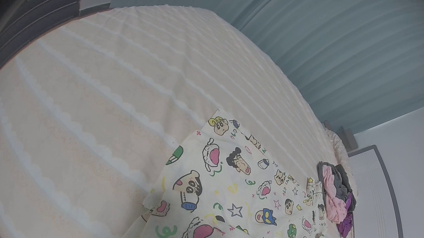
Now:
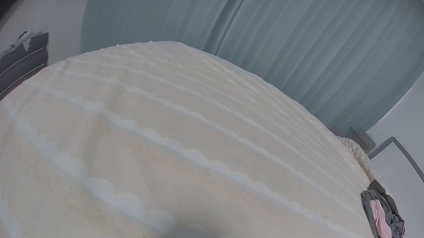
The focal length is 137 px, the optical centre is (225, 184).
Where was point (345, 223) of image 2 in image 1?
[292, 153]
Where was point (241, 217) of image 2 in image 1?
[235, 110]
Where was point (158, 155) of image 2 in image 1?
[209, 81]
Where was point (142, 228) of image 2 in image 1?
[205, 97]
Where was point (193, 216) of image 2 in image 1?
[220, 101]
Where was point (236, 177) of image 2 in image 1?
[236, 100]
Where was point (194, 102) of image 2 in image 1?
[223, 66]
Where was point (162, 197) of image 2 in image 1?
[211, 92]
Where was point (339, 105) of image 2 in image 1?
[335, 103]
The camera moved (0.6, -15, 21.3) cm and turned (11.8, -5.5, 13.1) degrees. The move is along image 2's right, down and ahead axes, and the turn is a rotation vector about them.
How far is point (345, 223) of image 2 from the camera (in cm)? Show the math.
In image 1: (292, 153)
Lens distortion: too large to triangulate
Estimated depth ~ 21.6 cm
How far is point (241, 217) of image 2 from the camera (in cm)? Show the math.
In image 1: (235, 110)
Lens distortion: too large to triangulate
Estimated depth ~ 12.5 cm
